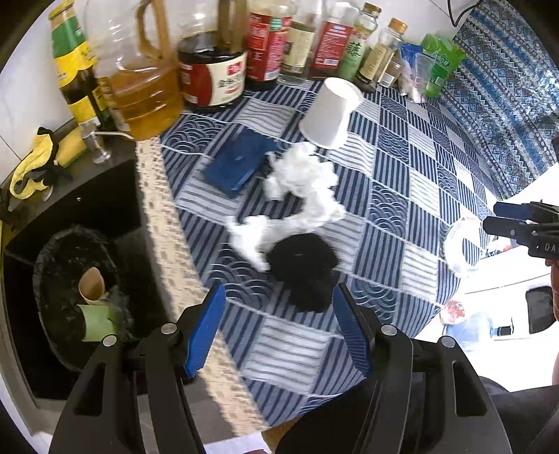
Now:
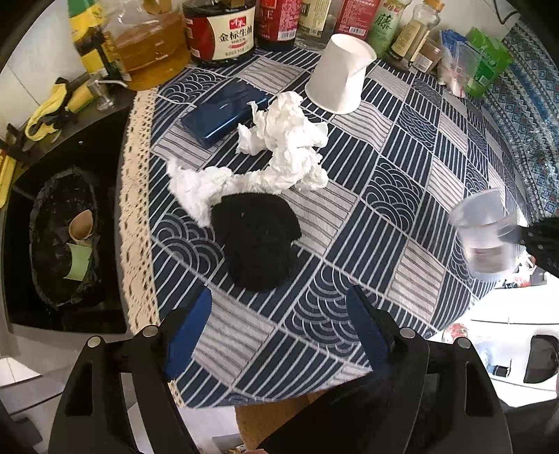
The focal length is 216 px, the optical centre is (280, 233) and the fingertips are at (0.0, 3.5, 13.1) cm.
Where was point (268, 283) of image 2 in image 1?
[321, 303]
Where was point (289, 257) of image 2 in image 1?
[331, 279]
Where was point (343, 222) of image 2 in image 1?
[359, 242]
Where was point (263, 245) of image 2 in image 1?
[312, 275]
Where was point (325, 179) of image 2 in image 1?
[342, 212]
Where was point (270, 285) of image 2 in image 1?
[323, 305]
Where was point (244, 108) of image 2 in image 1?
[260, 157]
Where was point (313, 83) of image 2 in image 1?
[310, 125]
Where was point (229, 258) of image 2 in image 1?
[288, 291]
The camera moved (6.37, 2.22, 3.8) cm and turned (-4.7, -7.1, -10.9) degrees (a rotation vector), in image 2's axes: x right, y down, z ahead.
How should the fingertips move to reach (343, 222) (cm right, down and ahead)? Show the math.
Same point in image 1: (359, 242)
Lens distortion: small
Without the rotation = (359, 242) rotated by (4.7, 7.1, 10.9) degrees = (389, 243)
Disparity in x = 389 - 343 = 46 px
Pixels from centre = 389 - 280 = 109 px
Depth = (focal length * move right - pixels from centre * move ahead) / disparity = (216 * 6.37 - 109 * 3.8) / 46 = (1375.92 - 414.2) / 46 = 961.72 / 46 = 20.9 cm
Right of the camera ~ 6.4 cm
Down from the camera ~ -1.1 cm
From the fingertips = (right, down, depth) - fingertips = (6.4, -1.1, 20.9) - (0.0, 3.5, 13.1) = (6.4, -4.6, 7.8) cm
Is that point where the fingertips would close? no
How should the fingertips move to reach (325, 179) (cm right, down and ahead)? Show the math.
Same point in image 1: (342, 212)
Lens distortion: small
Without the rotation = (342, 212) rotated by (4.7, 7.1, 10.9) degrees = (378, 208)
Disparity in x = 378 - 325 = 53 px
Pixels from centre = 378 - 280 = 98 px
Depth = (focal length * move right - pixels from centre * move ahead) / disparity = (216 * 6.37 - 98 * 3.8) / 53 = (1375.92 - 372.4) / 53 = 1003.52 / 53 = 18.9 cm
Right of the camera ~ 4.1 cm
Down from the camera ~ -4.9 cm
From the fingertips = (right, down, depth) - fingertips = (4.1, -4.9, 18.9) - (0.0, 3.5, 13.1) = (4.1, -8.4, 5.8) cm
Is that point where the fingertips would close? no
